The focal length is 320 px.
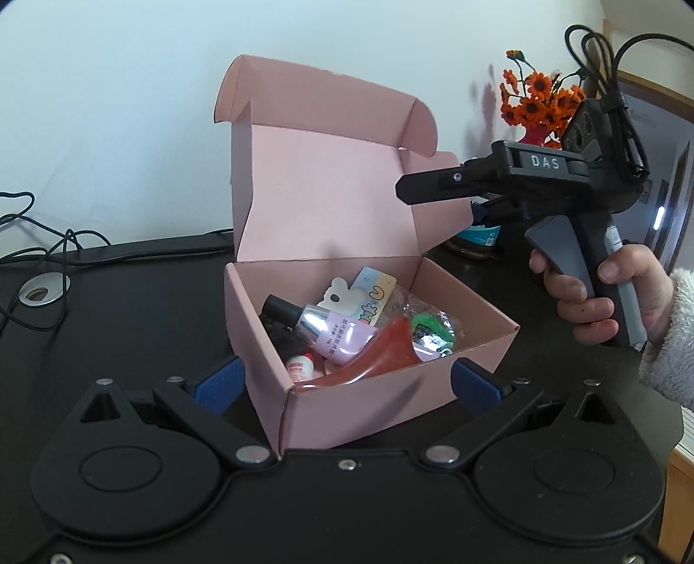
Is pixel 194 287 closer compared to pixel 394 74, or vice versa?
pixel 194 287

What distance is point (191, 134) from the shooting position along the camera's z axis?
1.077 ft

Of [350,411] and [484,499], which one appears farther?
[350,411]

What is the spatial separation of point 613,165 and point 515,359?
0.671 feet

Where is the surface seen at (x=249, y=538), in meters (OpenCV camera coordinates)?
(-0.016, 0.040, 0.037)

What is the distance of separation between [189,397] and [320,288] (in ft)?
0.585

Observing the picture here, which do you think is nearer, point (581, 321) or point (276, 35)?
point (581, 321)

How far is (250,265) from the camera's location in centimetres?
21.4

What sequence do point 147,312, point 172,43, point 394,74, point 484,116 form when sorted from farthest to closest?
point 484,116
point 394,74
point 172,43
point 147,312

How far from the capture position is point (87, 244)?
0.285 m

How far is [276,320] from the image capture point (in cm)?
20.3

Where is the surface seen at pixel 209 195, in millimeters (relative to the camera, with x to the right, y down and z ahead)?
(-176, -113, 378)

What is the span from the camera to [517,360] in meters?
0.278

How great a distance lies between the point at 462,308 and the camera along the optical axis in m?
0.252

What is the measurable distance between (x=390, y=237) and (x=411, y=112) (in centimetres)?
12.9

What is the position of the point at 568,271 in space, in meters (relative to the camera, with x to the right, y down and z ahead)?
(0.147, -0.008, 0.179)

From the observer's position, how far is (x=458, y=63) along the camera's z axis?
53.8 centimetres

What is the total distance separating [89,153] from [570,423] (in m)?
0.433

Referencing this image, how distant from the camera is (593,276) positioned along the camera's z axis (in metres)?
0.170

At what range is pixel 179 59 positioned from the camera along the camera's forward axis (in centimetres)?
26.9

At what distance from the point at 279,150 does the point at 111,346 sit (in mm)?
198

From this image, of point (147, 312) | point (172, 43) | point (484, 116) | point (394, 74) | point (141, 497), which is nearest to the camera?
point (141, 497)
